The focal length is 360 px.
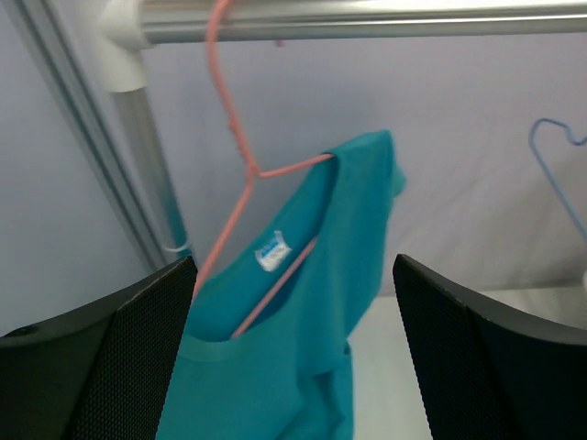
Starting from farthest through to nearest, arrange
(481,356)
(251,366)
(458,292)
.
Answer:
(251,366)
(458,292)
(481,356)

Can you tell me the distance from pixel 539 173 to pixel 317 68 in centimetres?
36.3

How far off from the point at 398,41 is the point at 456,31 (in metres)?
0.265

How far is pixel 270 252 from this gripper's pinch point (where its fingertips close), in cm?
13.2

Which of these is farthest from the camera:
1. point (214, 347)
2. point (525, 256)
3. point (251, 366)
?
point (525, 256)

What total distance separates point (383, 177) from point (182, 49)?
0.889 feet

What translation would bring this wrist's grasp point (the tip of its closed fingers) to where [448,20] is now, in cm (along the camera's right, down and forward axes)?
(7.0, -10.9, 1.0)

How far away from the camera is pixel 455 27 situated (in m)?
0.161

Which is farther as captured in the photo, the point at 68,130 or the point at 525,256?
the point at 525,256

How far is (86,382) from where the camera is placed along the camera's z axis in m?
0.074

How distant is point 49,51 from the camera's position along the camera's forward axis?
1.227 feet

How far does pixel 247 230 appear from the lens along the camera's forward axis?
58.8cm

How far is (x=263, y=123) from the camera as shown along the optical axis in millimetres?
462

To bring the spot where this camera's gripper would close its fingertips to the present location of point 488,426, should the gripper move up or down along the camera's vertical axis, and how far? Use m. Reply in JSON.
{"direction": "down", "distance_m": 0.027}

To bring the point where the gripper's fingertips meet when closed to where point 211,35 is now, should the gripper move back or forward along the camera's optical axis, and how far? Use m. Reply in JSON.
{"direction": "forward", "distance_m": 0.031}

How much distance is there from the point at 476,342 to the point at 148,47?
19.8cm

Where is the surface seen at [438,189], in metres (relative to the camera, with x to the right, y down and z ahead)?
(0.213, -0.051, 0.536)

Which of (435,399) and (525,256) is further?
(525,256)

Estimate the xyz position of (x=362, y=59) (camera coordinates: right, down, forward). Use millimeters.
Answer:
(76, -188, 410)

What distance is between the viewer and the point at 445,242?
24.14 inches

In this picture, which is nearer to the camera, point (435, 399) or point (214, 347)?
point (435, 399)

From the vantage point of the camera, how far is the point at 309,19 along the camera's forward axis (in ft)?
0.552

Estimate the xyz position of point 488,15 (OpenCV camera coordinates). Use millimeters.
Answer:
(84, -91, 155)

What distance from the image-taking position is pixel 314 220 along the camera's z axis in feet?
1.053

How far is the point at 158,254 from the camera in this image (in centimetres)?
59.6

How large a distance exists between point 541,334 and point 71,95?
483 mm

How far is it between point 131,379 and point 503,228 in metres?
0.633
